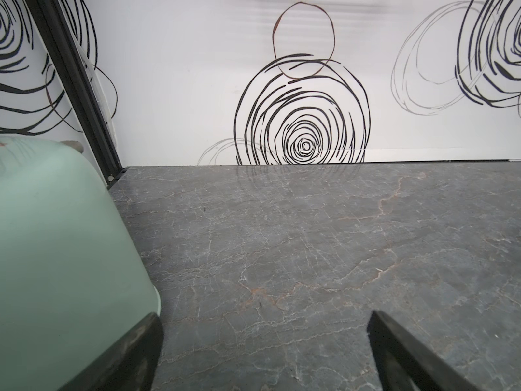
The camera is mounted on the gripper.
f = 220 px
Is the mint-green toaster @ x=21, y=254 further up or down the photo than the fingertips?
The mint-green toaster @ x=21, y=254 is further up in the photo.
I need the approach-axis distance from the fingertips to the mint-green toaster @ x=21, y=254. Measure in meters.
Around 0.018 m forward.
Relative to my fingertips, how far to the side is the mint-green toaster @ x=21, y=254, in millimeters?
Looks like 114 mm left.
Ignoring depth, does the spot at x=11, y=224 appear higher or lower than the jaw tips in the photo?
In the photo, the spot at x=11, y=224 appears higher than the jaw tips.
